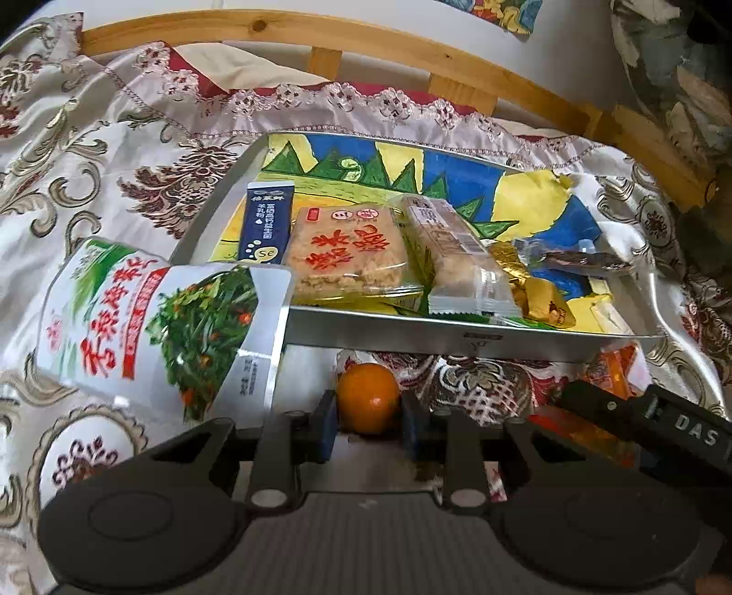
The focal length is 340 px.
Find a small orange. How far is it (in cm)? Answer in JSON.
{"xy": [367, 391], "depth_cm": 13.7}
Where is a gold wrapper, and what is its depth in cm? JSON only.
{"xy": [547, 306], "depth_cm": 20.8}
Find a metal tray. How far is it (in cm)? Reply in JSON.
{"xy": [319, 327], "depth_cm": 17.6}
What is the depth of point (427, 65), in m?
0.409
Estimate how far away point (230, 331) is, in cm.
14.8
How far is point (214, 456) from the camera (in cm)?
7.2
